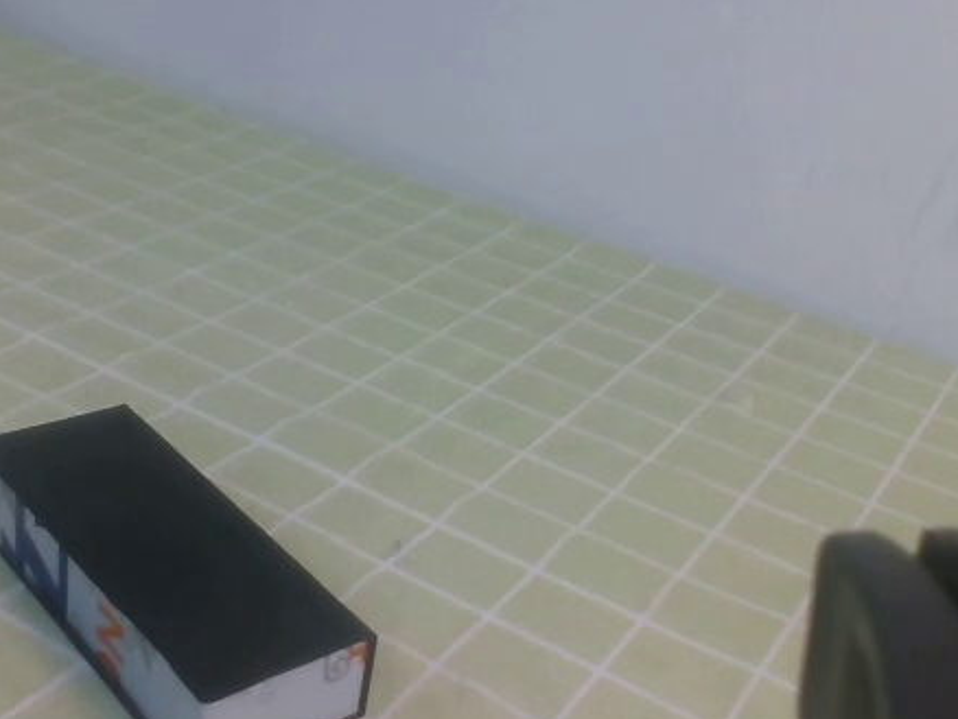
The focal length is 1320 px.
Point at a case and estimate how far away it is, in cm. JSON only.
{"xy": [167, 573], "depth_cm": 46.1}
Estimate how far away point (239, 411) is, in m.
0.651
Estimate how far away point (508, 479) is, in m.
0.626
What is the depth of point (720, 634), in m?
0.536
